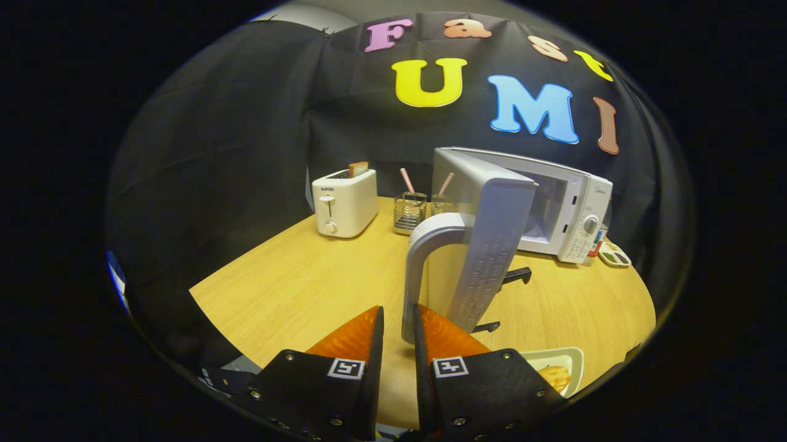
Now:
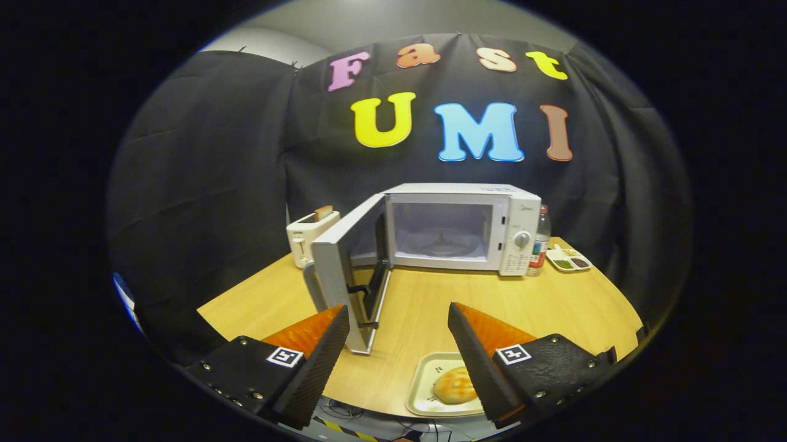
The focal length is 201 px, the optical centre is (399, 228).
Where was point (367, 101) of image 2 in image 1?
[411, 62]
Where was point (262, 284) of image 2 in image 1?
[274, 255]
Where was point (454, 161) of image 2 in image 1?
[507, 131]
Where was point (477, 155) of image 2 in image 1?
[532, 129]
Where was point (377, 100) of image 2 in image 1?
[423, 62]
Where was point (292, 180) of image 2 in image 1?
[317, 138]
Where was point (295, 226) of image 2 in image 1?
[324, 181]
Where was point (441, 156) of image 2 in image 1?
[494, 124]
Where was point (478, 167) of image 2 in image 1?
[532, 143]
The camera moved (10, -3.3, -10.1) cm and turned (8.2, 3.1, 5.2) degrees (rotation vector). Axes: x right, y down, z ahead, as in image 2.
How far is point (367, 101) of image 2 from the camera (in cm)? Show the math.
Match in image 1: (411, 62)
Lens distortion: too large to triangulate
Estimated depth ≈ 76.0 cm
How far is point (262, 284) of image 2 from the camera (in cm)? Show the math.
Match in image 1: (274, 255)
Lens distortion: too large to triangulate
Estimated depth ≈ 48.2 cm
